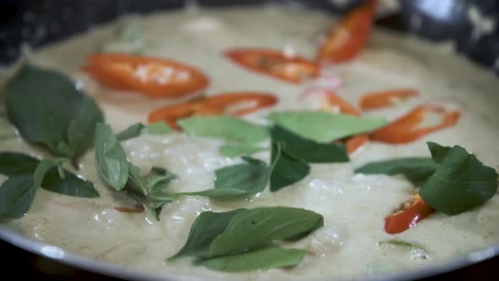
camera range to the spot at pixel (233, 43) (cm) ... 52.0
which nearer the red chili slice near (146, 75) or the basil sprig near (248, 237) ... basil sprig
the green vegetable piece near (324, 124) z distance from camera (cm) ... 41.7
